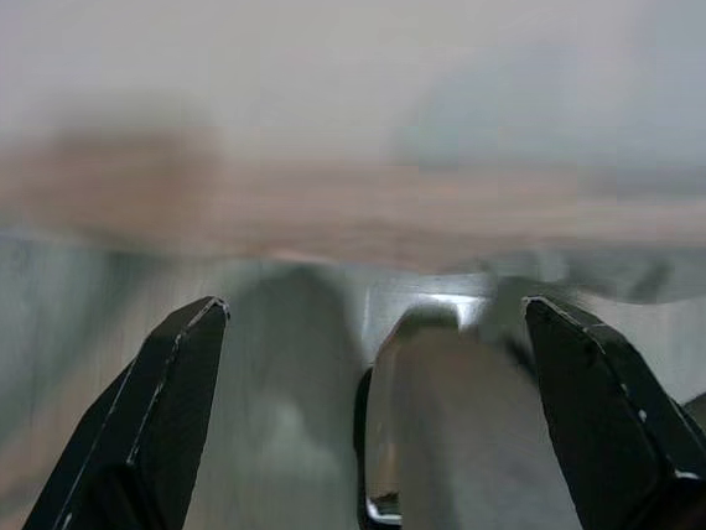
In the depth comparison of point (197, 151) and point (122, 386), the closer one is point (122, 386).
